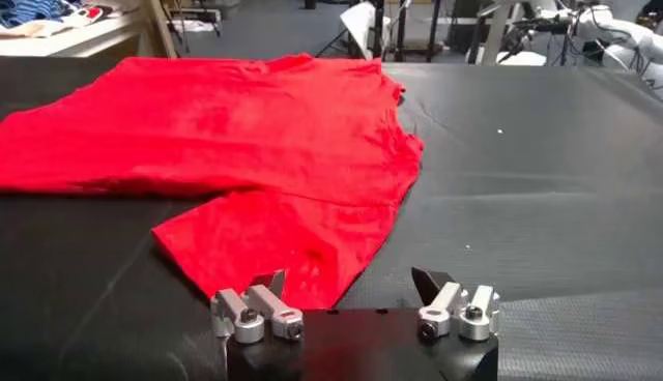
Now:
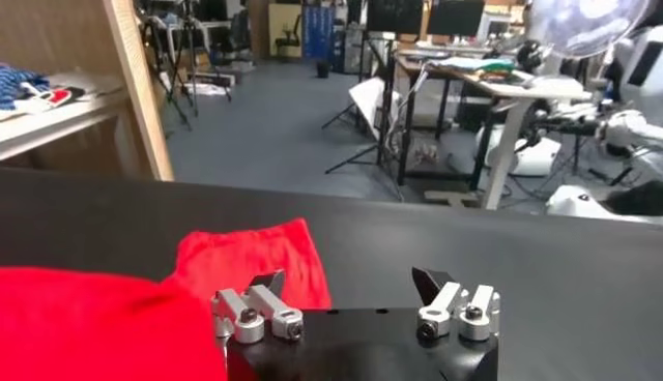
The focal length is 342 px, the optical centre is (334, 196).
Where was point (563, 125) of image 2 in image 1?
[539, 24]
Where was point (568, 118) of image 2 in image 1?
[545, 18]
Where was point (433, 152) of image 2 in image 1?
hidden
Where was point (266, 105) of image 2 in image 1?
[256, 38]
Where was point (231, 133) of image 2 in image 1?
hidden
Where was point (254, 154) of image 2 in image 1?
hidden
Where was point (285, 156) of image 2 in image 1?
hidden
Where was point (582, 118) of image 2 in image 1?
[557, 17]
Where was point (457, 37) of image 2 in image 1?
out of view
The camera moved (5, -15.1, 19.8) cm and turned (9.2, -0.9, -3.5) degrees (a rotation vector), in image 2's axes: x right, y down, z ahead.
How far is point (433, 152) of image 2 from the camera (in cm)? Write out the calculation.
Match in image 1: hidden, so can't triangulate
Depth ≈ 269.4 cm
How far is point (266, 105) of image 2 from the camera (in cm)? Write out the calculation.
Match in image 1: (256, 38)
Lens distortion: small
With the camera's turn undone = (256, 38) rotated by (-9.2, 0.9, 3.5) degrees = (274, 97)
Shift in x = 274 − 266 = 8 px, too small to triangulate
Depth ≈ 400.4 cm
